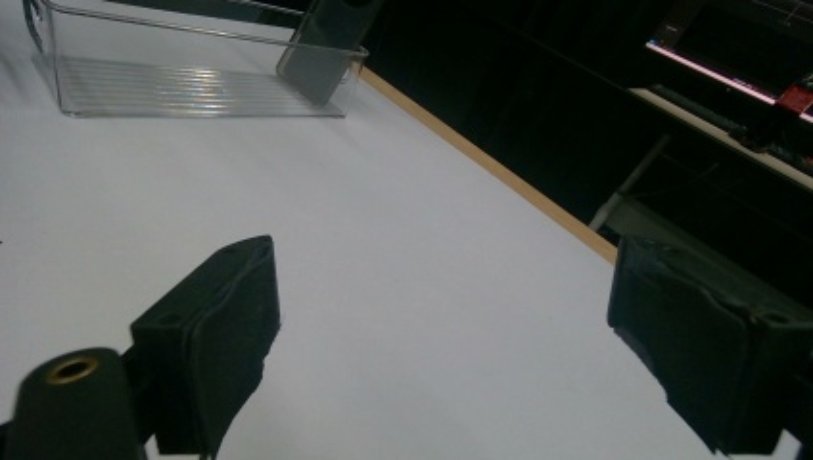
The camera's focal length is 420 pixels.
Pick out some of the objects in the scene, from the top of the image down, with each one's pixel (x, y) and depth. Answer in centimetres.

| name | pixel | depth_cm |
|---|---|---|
| black computer monitor | [756, 48] | 127.2 |
| clear plastic bin | [98, 58] | 28.0 |
| black keyboard | [702, 112] | 127.7 |

